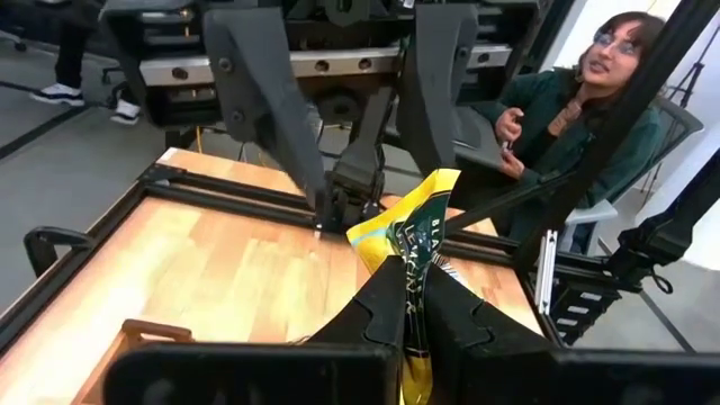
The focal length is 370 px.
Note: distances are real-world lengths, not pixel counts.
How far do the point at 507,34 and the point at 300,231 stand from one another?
21.14 inches

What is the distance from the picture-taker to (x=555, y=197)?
64.0 centimetres

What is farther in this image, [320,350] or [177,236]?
[177,236]

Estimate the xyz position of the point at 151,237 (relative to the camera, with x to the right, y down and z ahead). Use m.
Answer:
(-0.332, 0.050, 0.568)

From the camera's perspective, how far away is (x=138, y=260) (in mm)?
529

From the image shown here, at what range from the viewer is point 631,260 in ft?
2.425

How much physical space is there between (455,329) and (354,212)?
0.600 m

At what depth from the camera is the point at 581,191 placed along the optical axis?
618 millimetres

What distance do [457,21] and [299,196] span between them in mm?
596

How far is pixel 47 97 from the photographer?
2.280 metres

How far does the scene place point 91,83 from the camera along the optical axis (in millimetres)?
2546

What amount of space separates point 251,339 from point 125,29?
16.40 inches

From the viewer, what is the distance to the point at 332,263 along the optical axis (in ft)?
2.050

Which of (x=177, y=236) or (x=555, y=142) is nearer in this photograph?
(x=177, y=236)

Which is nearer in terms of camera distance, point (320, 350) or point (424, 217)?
point (320, 350)

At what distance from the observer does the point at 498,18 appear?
7.04 inches

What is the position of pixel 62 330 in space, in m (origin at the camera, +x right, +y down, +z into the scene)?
(-0.353, 0.146, 0.423)

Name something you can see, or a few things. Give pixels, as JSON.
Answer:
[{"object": "person", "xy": [574, 107]}]
